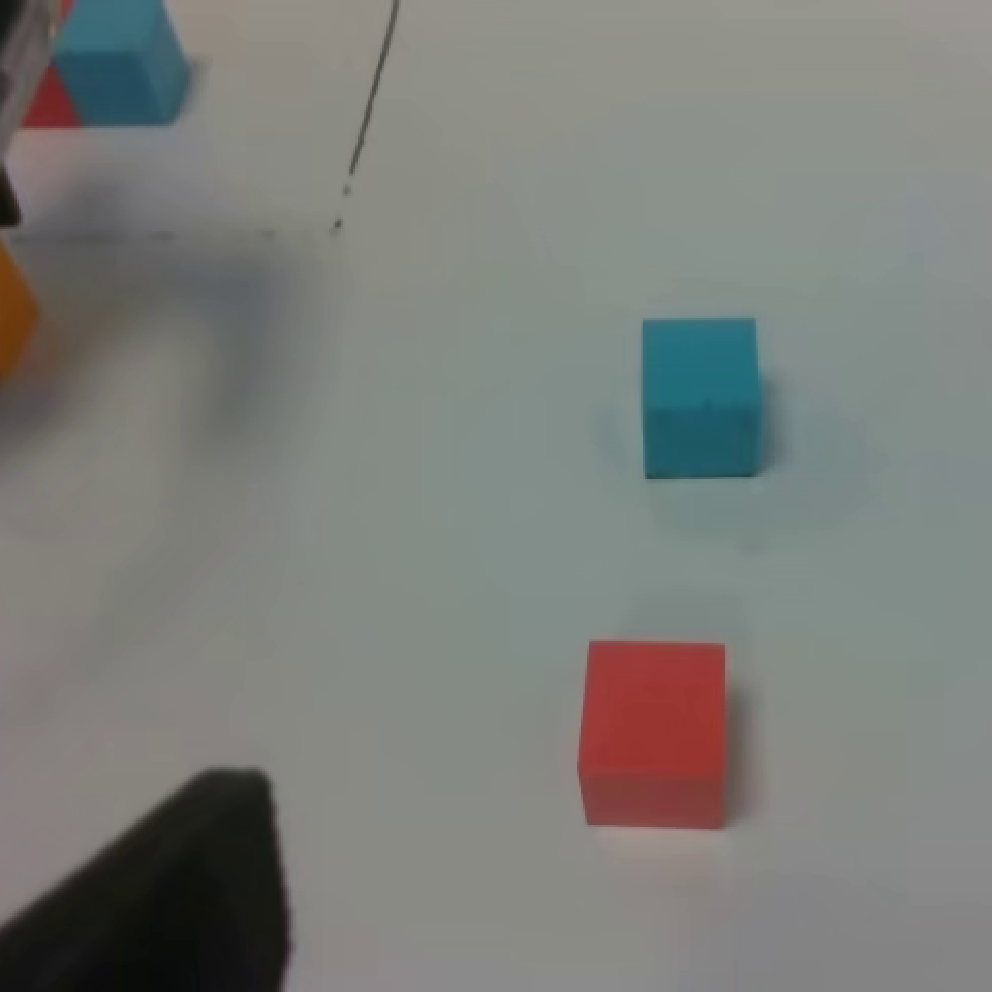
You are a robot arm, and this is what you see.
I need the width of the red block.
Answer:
3.8 cm.
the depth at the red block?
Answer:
32.5 cm.
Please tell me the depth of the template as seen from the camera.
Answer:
51.5 cm.
